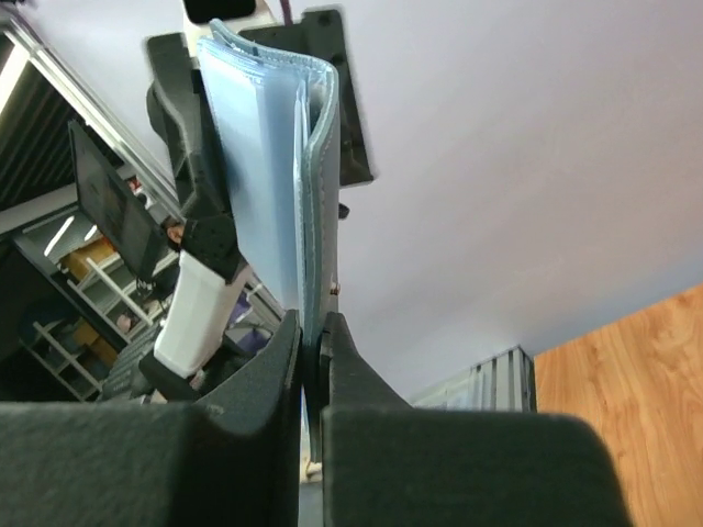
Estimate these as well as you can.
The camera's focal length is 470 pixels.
**What's the distance to the surface at (12,92) from the camera position?
(A) 4121 millimetres
(B) 2847 millimetres
(C) 1967 millimetres**
(B) 2847 millimetres

**When you look at this photo, can you tell me which of the two, the surface at (657,109) or the surface at (480,501), is positioned farther away from the camera that took it?
(A) the surface at (657,109)
(B) the surface at (480,501)**
(A) the surface at (657,109)

**Determine whether the surface at (84,333) is positioned at a distance of less than 2000 millimetres from the camera.
(A) No
(B) Yes**
(A) No

**Compared with the surface at (544,323), is the surface at (104,272) farther from the camera?
(A) Yes
(B) No**
(A) Yes

